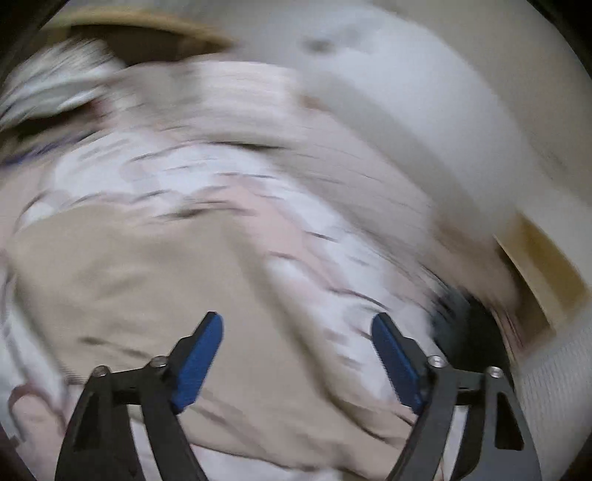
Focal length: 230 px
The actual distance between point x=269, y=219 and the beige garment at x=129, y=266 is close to 30.8cm.
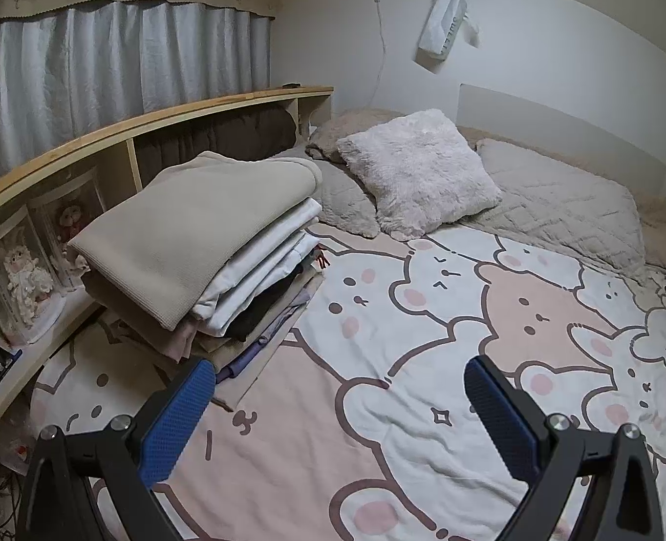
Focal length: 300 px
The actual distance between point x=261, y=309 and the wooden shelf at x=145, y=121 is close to 41.9cm.
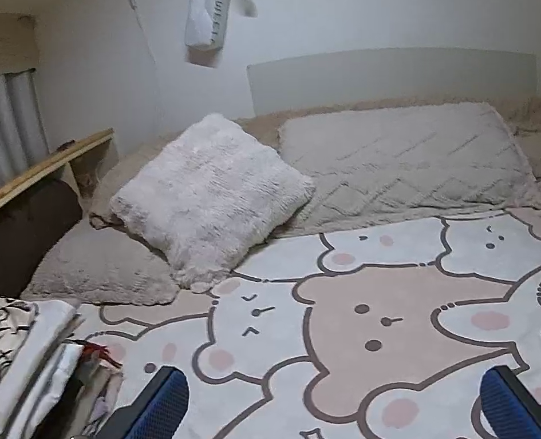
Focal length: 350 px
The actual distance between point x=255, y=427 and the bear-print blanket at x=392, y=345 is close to 22.4cm.
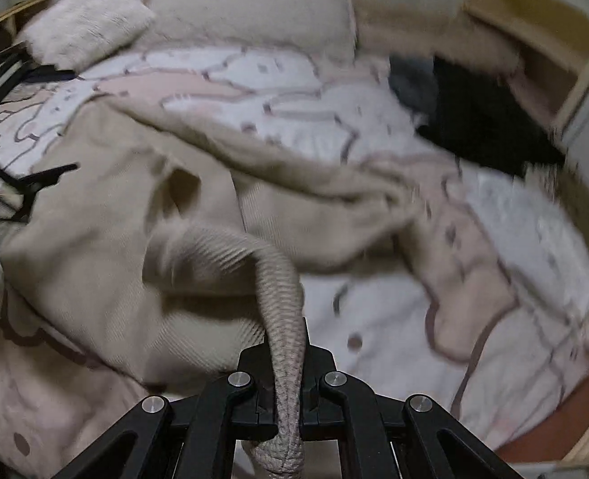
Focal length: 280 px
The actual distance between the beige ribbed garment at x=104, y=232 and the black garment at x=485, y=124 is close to 65.2cm.
